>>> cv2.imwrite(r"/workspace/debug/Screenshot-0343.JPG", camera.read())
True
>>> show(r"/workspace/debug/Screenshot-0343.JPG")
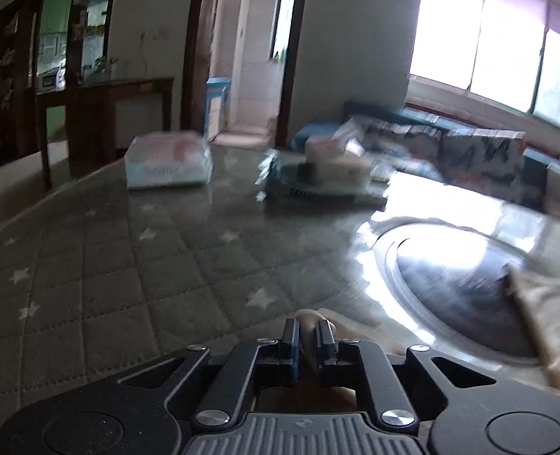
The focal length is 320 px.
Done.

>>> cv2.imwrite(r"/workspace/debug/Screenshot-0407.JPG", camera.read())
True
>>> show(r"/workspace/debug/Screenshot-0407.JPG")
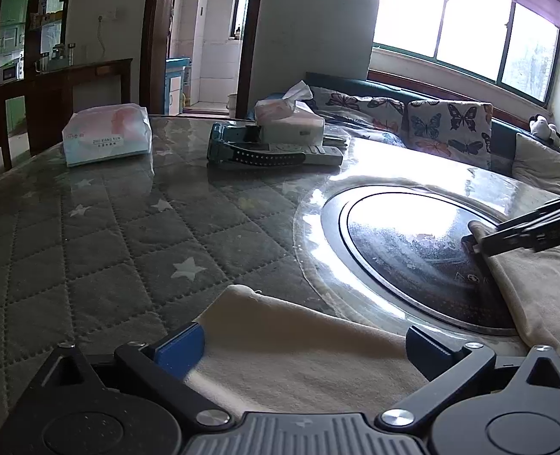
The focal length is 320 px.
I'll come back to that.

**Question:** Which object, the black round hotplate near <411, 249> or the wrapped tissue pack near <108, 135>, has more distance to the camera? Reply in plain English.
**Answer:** Farther: the wrapped tissue pack

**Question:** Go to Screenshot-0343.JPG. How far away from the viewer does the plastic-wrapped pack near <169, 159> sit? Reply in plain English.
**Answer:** Maybe 42.9 cm.

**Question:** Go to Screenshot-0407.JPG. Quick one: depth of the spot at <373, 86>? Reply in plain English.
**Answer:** 183.1 cm or so.

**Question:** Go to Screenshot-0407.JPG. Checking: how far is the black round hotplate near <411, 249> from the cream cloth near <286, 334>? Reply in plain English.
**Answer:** Approximately 15.7 cm.

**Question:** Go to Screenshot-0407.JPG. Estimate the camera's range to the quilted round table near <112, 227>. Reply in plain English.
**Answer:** Depth: 24.7 cm.

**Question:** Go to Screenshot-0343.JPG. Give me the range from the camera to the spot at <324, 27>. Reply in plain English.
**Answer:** That's 183.1 cm.

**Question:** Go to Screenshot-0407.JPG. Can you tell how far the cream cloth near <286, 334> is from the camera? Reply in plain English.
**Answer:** It's about 17.1 cm away.

